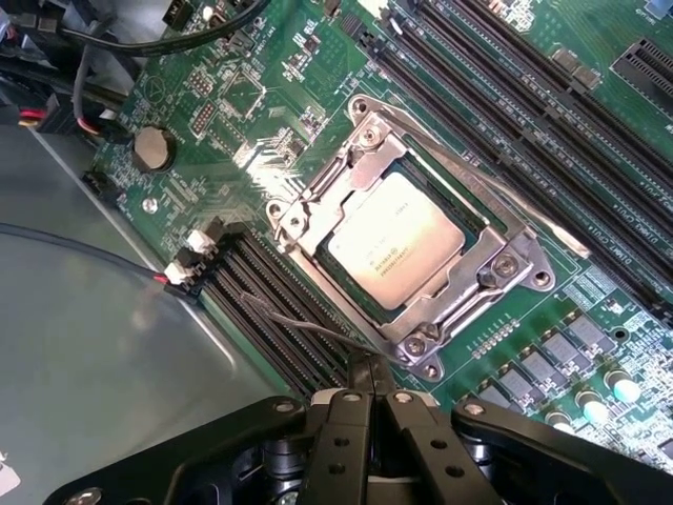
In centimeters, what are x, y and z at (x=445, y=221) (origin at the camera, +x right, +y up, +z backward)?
(4.0, 1.3, -15.2)

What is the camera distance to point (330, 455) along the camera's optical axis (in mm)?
82

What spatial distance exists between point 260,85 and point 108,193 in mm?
95

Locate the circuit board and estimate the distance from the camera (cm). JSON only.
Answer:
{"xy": [264, 158], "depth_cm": 18.1}

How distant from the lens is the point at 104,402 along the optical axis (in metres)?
0.14

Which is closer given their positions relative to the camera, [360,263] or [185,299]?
[360,263]

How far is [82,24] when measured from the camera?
0.22 meters

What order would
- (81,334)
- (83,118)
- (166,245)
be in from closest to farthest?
(81,334), (83,118), (166,245)

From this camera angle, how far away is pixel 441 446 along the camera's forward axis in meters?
0.09

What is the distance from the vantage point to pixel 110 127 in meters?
0.20

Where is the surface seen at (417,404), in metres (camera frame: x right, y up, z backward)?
(0.021, -0.038, -0.108)

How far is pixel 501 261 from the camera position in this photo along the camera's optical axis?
0.15 metres

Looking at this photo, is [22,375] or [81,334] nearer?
[22,375]

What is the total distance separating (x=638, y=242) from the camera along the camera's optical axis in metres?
0.14

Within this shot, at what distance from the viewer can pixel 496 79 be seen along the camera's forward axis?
143mm

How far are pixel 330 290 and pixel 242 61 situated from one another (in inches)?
4.17

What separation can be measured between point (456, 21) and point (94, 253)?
0.17m

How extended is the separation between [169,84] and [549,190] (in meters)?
0.17
